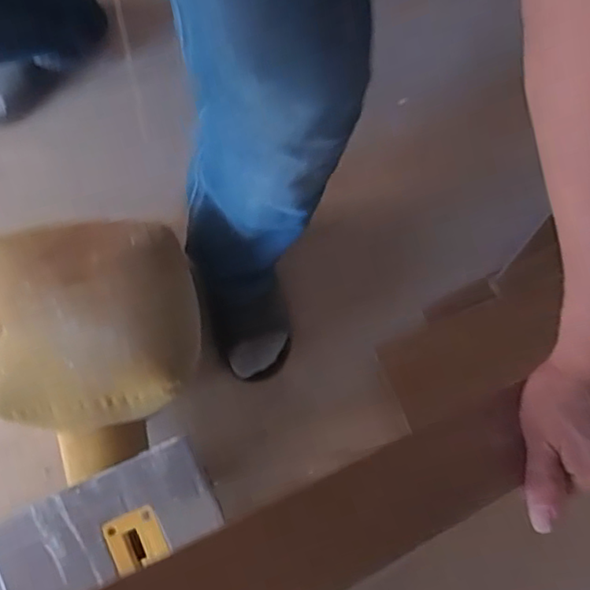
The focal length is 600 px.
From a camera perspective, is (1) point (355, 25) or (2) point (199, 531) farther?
(2) point (199, 531)

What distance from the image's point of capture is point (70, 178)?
0.894 meters

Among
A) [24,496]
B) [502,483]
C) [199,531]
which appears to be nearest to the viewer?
[502,483]

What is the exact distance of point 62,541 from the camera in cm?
51.0

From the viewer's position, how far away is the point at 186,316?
675mm

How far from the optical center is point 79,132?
35.30 inches

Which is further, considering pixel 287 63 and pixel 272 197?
pixel 272 197

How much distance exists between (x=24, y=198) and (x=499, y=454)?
77.0cm

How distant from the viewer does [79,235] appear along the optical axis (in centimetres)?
63.5

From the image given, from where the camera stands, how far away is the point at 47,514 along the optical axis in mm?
516

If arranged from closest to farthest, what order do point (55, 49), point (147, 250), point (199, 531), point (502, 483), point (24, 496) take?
point (502, 483) < point (199, 531) < point (147, 250) < point (24, 496) < point (55, 49)

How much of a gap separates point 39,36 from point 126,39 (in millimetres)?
124

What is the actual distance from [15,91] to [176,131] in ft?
0.860

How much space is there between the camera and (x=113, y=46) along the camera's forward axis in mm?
902

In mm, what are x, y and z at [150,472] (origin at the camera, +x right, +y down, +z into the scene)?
(-140, 168, 543)

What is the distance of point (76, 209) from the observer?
890 mm

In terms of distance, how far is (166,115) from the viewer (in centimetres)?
89.0

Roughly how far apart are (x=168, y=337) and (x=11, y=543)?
0.841 feet

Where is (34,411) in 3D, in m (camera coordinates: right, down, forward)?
(-0.285, 0.127, 0.614)

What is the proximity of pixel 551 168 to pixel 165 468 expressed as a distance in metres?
0.399

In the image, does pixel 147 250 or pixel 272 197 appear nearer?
pixel 272 197

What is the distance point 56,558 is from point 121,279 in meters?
0.286

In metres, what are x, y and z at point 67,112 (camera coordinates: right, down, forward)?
(-0.351, -0.276, 0.897)
